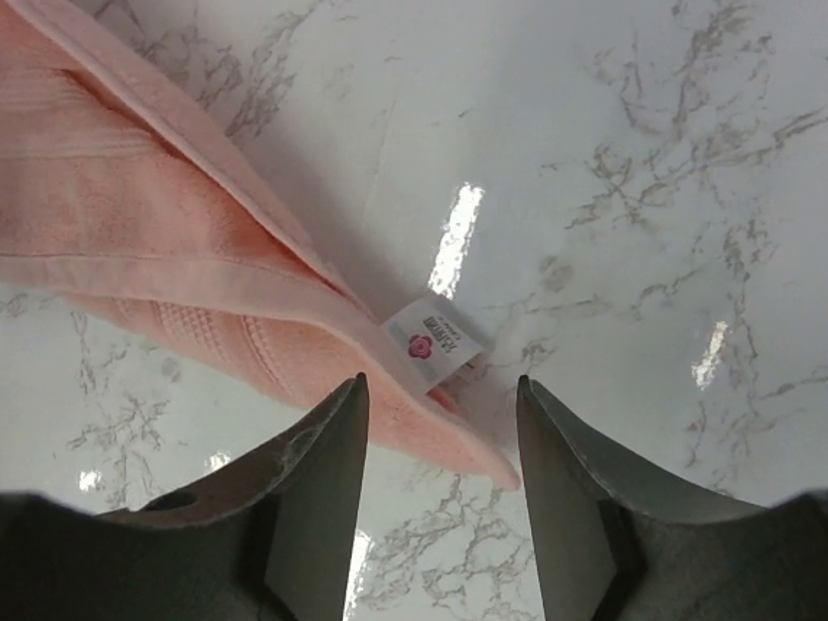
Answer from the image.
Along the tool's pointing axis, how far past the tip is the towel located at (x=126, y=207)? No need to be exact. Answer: ~119 mm.
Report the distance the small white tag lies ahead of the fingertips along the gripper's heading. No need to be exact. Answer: ~48 mm.
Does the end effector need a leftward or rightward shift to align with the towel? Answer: Left.
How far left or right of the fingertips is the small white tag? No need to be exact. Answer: 3 mm left.
